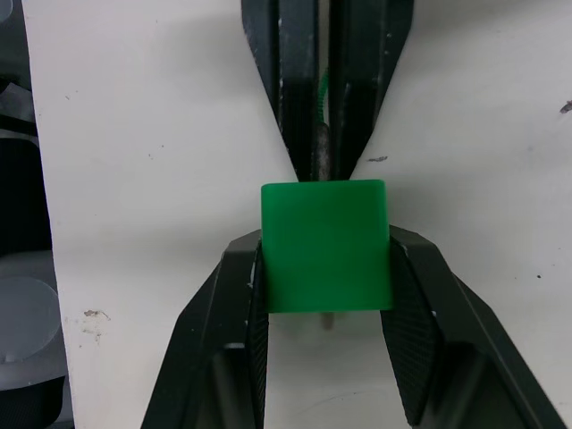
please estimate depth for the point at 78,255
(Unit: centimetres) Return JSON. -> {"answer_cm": 10.4}
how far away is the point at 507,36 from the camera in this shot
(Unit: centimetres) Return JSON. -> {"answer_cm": 10.5}
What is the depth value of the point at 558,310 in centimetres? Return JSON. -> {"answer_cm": 9.7}
